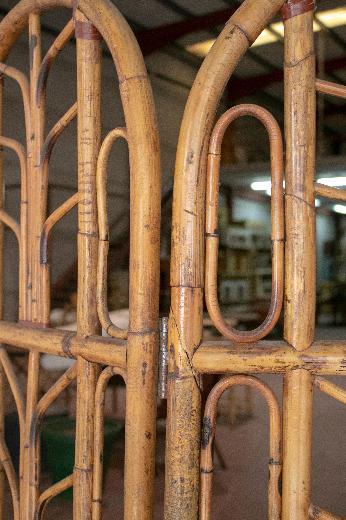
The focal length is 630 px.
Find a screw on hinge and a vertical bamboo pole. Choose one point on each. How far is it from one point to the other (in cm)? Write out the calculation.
Screw on hinge: at (163, 359), depth: about 74.4 cm
Vertical bamboo pole: at (299, 182), depth: about 69.8 cm
Gap in the image plane: about 25.2 cm
Depth gap = 74.4 - 69.8 = 4.6 cm
Distance = sqrt(gap in the image plane^2 + depth gap^2) = sqrt(25.2^2 + 4.6^2) = 25.6 cm
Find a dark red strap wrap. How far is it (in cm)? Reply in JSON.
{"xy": [33, 324], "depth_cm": 86.6}
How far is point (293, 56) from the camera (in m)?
0.69
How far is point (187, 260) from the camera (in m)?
0.72
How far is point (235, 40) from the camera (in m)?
0.71
